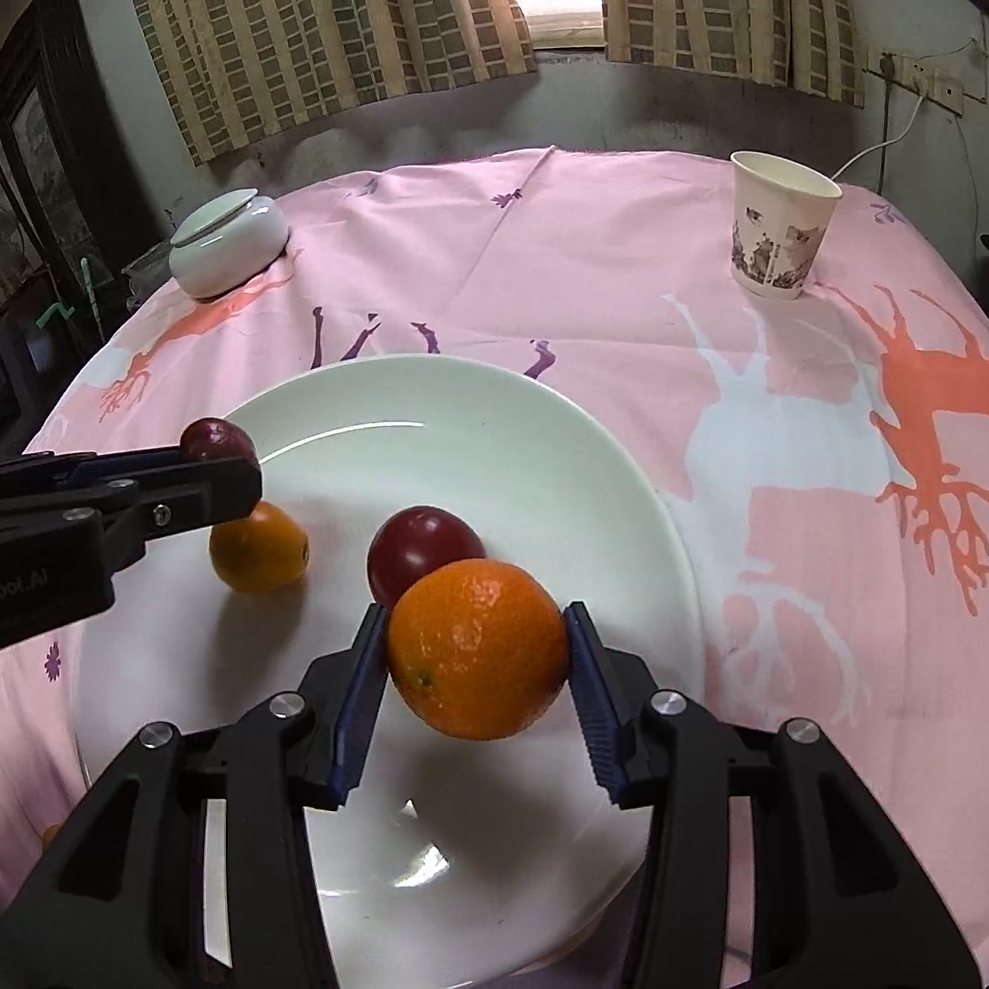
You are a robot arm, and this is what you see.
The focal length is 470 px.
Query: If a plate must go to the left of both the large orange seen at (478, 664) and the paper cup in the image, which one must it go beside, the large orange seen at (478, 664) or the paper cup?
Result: The large orange.
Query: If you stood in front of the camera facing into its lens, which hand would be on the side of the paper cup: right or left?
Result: Left.
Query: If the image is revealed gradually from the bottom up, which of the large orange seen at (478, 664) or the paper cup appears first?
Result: The large orange.
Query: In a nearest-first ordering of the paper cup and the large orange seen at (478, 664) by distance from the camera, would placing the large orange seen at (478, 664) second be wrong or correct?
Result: Wrong.
